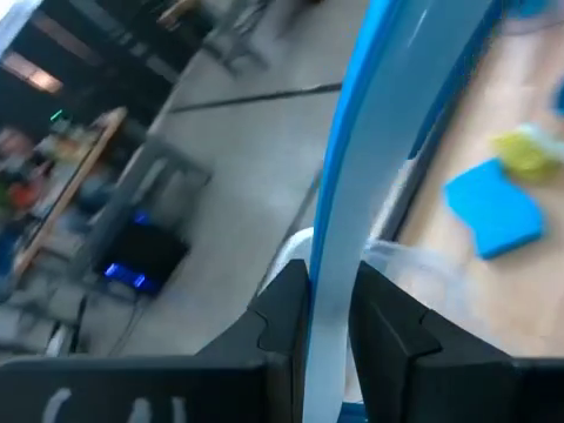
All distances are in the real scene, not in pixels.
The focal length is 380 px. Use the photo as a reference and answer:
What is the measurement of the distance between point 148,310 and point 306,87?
201.6cm

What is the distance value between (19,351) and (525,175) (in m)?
4.17

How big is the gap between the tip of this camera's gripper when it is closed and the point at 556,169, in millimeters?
376

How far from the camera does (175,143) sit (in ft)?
13.57

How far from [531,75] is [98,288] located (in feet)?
9.88

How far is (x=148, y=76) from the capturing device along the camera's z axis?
383.4 centimetres

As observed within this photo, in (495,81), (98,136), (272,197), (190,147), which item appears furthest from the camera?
(190,147)

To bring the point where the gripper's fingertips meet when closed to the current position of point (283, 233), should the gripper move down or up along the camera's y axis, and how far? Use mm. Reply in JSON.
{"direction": "down", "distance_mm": 104}

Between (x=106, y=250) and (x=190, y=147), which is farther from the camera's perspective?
(x=190, y=147)

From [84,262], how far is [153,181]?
97.2 cm

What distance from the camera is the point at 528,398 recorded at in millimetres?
35

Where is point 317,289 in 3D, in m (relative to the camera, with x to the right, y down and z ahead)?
(0.009, 0.020, 0.095)

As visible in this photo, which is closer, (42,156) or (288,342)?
(288,342)

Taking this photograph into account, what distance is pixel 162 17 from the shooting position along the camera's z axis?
3.62 metres

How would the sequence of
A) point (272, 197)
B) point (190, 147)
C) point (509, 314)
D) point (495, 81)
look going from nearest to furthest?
1. point (509, 314)
2. point (495, 81)
3. point (272, 197)
4. point (190, 147)

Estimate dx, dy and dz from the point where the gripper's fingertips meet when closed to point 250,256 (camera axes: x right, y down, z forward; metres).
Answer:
(-0.199, 0.251, 2.177)

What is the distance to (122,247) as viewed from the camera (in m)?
2.64

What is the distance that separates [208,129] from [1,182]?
67.50 inches

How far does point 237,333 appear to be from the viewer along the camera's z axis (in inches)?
2.55

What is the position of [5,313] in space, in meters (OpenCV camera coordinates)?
(-2.476, 0.912, 3.468)

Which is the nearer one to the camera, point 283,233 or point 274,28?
point 283,233

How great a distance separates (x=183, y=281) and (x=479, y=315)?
2.53 metres

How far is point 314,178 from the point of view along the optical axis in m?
2.21

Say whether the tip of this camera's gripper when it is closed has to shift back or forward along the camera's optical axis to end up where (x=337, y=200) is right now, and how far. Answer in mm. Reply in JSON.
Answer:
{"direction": "back", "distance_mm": 28}

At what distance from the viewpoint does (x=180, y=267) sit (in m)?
2.82

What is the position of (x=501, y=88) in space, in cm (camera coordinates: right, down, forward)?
(27.9, -15.7, 47.2)

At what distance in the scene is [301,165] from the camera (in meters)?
2.38
